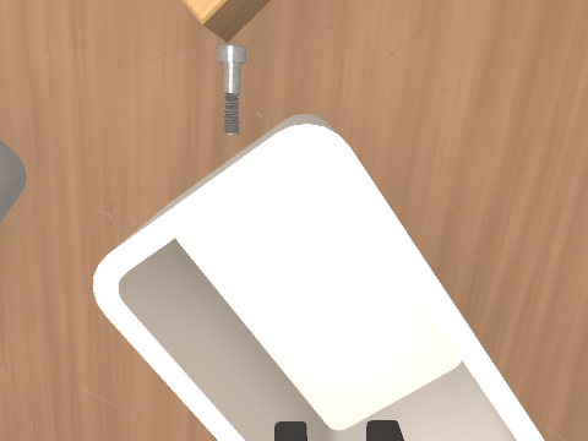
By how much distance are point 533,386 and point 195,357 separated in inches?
5.75

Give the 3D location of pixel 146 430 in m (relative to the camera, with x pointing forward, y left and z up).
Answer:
(0.197, 0.066, -0.094)

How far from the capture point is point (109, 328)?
0.600 ft

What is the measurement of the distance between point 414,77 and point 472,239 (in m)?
0.065

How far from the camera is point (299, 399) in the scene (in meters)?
0.181

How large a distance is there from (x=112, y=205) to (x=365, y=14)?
115 millimetres

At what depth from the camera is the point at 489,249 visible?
0.171 meters

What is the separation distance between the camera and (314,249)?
16.9 centimetres

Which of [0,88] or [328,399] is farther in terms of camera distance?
[328,399]

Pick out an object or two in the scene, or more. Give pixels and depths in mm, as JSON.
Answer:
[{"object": "bin", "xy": [301, 305], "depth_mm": 175}, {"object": "bolt", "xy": [232, 83], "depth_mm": 148}]

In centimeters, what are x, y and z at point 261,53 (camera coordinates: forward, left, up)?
(15.2, 1.1, 5.8)

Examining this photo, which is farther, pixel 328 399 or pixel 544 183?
pixel 328 399

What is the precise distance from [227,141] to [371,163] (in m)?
0.054

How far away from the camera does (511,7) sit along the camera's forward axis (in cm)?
14.7

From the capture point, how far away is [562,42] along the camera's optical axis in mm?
150

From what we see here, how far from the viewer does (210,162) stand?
0.535 feet

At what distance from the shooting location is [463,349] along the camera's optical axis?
120 mm

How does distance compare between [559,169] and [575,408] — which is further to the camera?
[575,408]
